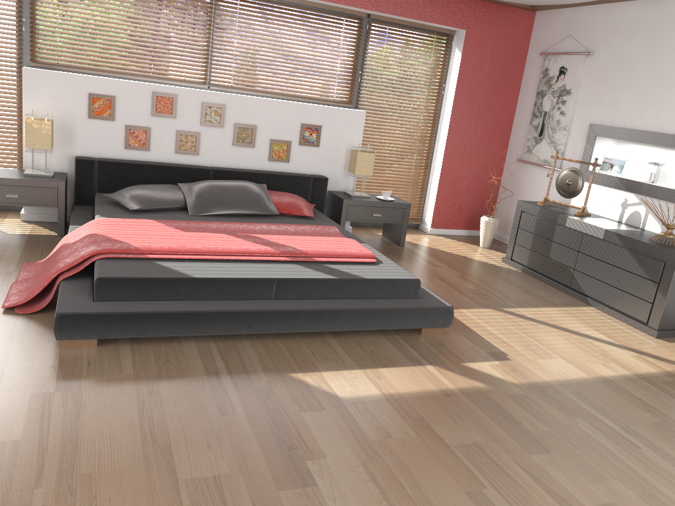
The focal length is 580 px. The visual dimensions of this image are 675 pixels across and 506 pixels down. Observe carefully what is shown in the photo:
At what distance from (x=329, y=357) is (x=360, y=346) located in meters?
0.26

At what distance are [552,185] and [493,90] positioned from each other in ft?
3.94

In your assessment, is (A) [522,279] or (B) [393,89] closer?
(A) [522,279]

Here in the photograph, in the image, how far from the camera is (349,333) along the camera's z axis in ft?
11.2

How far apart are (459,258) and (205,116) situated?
8.62 feet

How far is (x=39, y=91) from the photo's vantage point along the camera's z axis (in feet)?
14.9

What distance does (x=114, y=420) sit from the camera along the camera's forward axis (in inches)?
89.3

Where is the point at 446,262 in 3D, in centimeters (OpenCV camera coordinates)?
(98, 9, 527)

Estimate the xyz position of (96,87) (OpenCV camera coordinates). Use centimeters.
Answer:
(-193, -132, 467)

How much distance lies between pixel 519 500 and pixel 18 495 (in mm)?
1687

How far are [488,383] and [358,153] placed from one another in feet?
9.44

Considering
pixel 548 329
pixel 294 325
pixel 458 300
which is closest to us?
pixel 294 325

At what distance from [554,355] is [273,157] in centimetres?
305

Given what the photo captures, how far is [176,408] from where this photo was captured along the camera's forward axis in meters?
2.40

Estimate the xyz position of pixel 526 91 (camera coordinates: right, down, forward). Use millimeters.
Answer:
(1989, -1704, 6157)

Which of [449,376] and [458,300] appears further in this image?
[458,300]

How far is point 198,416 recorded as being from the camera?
237 cm

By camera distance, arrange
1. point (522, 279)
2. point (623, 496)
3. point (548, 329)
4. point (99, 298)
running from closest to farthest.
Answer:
point (623, 496) → point (99, 298) → point (548, 329) → point (522, 279)

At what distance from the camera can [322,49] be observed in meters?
5.52

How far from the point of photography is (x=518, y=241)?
539cm

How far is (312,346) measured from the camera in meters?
3.16

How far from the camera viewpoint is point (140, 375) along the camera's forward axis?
2.62 m

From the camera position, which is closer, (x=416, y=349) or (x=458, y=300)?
(x=416, y=349)
